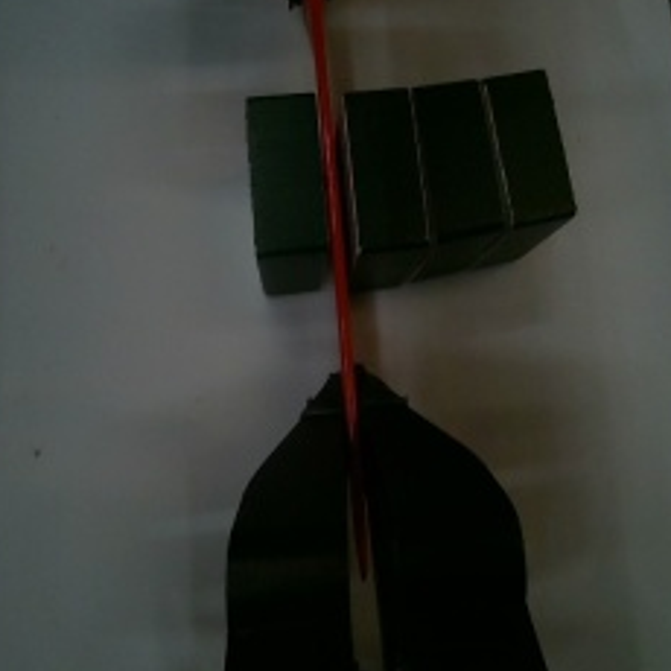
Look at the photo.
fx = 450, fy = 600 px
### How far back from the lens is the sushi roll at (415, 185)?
10.8 centimeters

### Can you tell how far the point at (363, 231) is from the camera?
10.7 centimeters

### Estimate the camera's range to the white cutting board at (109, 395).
12.5 centimeters

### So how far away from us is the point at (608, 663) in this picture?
13.2 centimeters

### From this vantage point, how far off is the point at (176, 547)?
12.4 centimeters

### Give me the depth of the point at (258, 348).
12.9 centimeters

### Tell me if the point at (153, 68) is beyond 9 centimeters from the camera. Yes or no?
Yes

